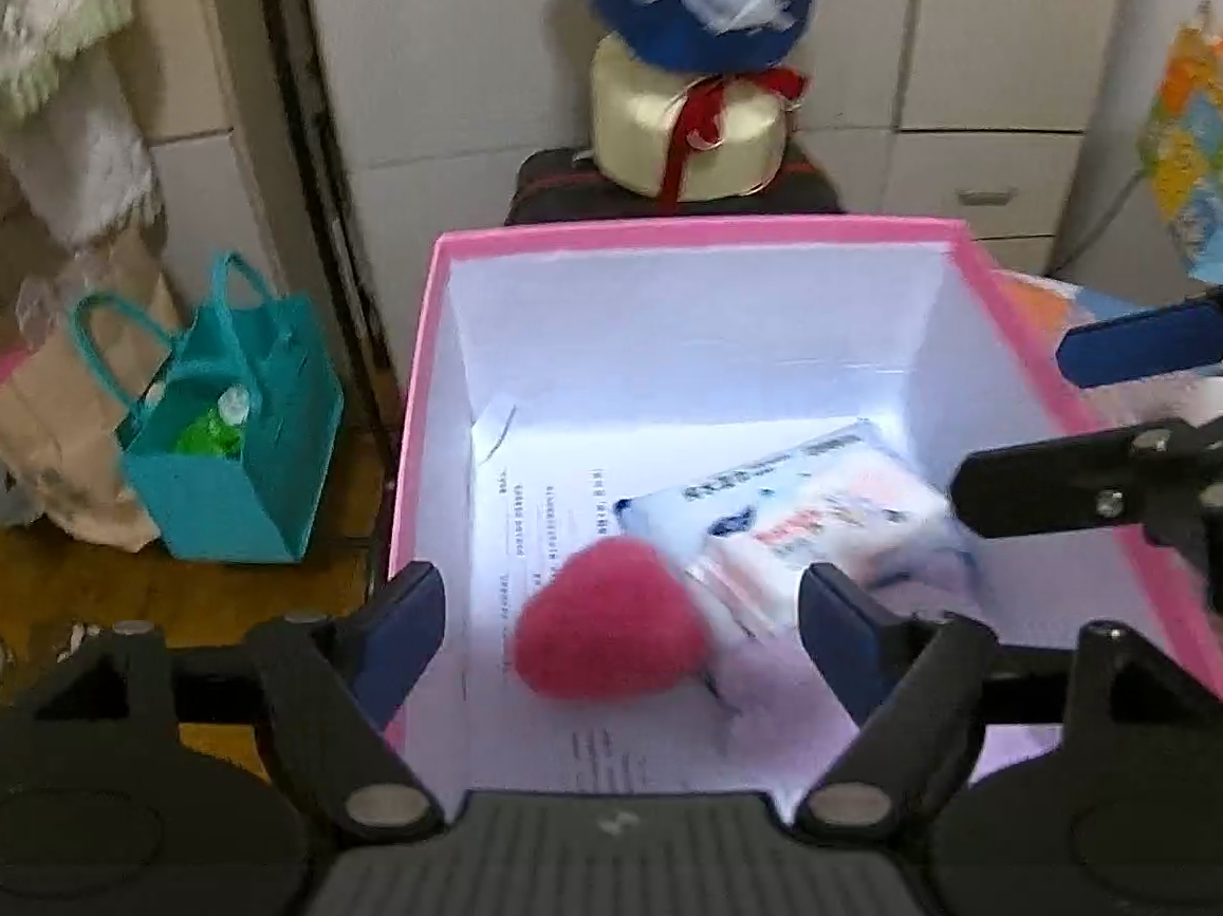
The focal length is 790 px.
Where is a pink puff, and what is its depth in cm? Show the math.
Location: (611, 618)
Edges: (531, 688), (682, 583)
Size in the image = sqrt((682 - 531)**2 + (688 - 583)**2) = 184 px
Real size ~ 6.1 cm
Depth = focal length * real size / size in the image = 790 * 6.1 / 184 = 26.2 cm
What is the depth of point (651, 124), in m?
0.692
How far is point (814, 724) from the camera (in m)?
0.227
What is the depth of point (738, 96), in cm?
68.7
